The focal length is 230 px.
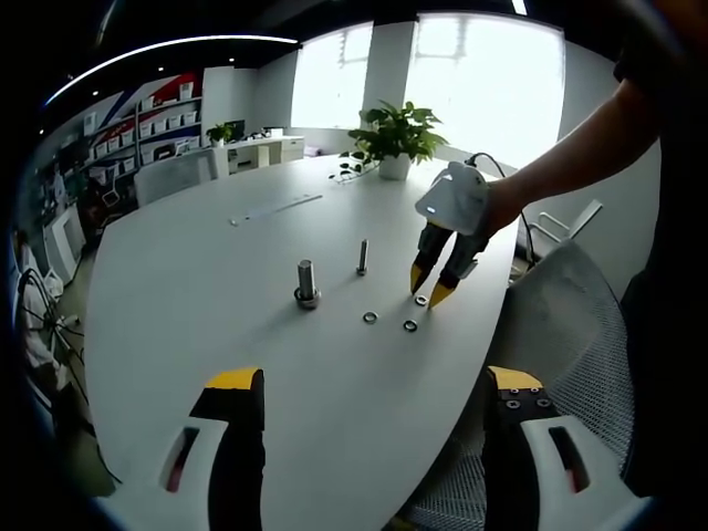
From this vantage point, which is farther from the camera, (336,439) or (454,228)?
(454,228)

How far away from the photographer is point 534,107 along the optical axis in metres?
1.50

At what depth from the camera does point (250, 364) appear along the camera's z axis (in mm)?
225

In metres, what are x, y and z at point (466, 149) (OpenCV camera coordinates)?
(1.126, -1.365, 2.213)

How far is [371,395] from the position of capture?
8.48 inches

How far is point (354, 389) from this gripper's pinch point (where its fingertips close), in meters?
0.12

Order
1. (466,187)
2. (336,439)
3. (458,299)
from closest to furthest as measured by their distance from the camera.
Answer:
(336,439) → (466,187) → (458,299)

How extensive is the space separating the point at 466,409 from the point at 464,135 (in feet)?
8.99

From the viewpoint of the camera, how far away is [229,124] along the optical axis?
8.052ft

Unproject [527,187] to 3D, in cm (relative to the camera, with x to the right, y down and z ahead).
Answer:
(21.0, -10.9, 23.9)

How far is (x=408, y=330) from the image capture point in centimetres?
29.3

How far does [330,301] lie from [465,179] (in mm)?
232

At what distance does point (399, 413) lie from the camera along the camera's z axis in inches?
7.92

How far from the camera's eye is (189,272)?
33.8 cm

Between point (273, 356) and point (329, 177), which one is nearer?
point (273, 356)

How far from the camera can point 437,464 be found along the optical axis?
0.15 meters

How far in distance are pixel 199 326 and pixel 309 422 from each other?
7.66 inches

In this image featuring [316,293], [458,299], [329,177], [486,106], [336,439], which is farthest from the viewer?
[486,106]

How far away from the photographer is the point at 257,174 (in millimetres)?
924

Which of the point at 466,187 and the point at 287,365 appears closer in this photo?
the point at 466,187

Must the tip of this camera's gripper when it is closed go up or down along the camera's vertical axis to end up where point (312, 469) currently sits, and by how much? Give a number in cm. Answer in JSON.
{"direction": "down", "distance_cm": 11.3}

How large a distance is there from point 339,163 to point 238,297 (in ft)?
3.54

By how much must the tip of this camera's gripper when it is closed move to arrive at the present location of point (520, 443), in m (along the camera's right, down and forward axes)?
(0.046, -0.003, -0.068)

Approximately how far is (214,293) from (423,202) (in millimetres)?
321

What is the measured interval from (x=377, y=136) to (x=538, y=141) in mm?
2082

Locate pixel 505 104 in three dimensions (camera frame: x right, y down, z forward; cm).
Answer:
(146.8, -176.4, 168.2)

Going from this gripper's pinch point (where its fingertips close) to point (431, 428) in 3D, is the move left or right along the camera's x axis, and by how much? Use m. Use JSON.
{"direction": "right", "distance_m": 0.061}
